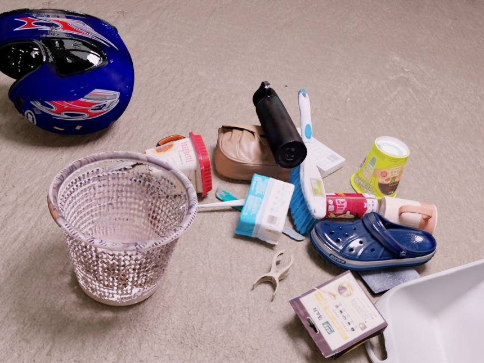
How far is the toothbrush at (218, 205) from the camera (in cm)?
107.3
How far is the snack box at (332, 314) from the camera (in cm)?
86.9
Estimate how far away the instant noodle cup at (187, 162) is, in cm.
108.8
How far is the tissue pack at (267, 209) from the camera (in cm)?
104.3
